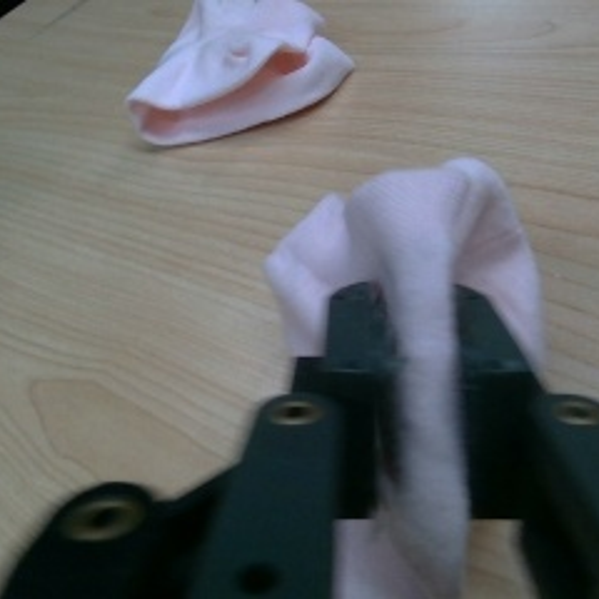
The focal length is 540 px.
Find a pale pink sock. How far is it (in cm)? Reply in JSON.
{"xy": [250, 66], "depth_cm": 21.4}
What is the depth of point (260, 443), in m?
0.064
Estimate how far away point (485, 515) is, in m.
0.077
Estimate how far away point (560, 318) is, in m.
0.143
